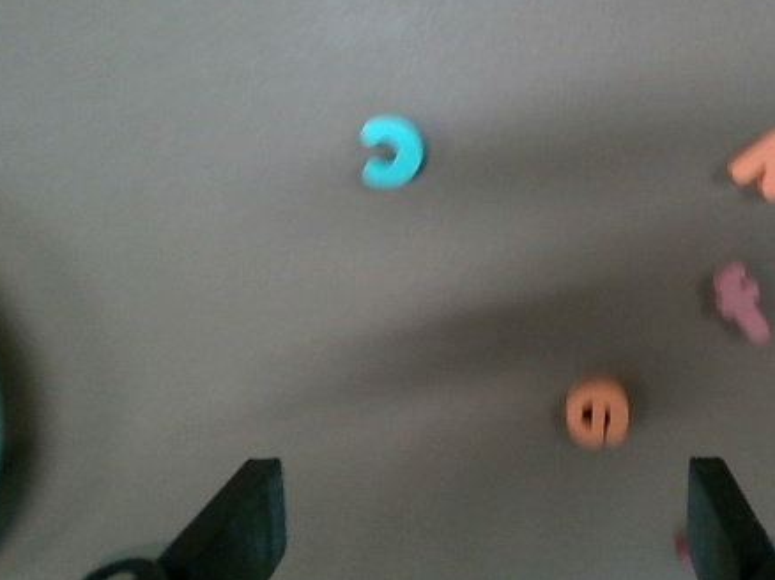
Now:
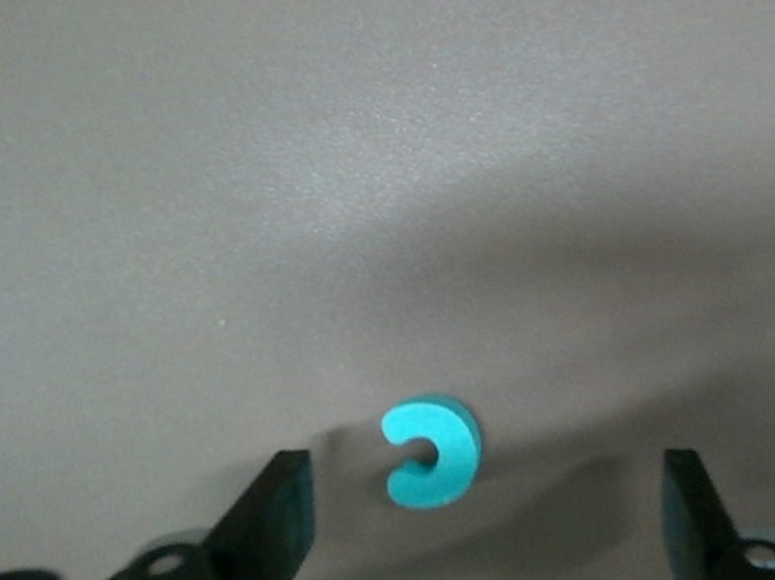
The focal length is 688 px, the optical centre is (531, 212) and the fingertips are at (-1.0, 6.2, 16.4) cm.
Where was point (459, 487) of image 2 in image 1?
[407, 175]
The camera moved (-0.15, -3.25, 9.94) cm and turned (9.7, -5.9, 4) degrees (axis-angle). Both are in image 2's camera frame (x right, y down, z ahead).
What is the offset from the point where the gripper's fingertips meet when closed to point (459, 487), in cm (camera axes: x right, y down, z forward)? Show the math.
Match in image 1: (407, 175)
Lens distortion: small
With the camera's turn undone = (407, 175) rotated by (-9.7, 5.9, -4) degrees = (480, 298)
Parallax in y = 298 - 487 = -189 px
Pixels from centre = 298 - 212 = 86 px
Depth = (focal length * move down - pixels from centre * move ahead) / parallax = (688 * (-3.25) - 86 * 9.94) / (-189) = (-2236 - 854.84) / (-189) = -3090.84 / (-189) = 16.4 cm
Right of the camera = (x - centre x) * depth / focal length = (459 - 531) * 16.4 / 688 = -1.7 cm
Down from the camera = (y - centre y) * depth / focal length = (487 - 212) * 16.4 / 688 = 6.6 cm
Offset = (right, down, depth) - fingertips = (-1.7, 6.6, 16.4) - (-1.0, 6.2, 16.4) = (-0.7, 0.4, 0.0) cm
If I closed now, would that point be between the fingertips? yes
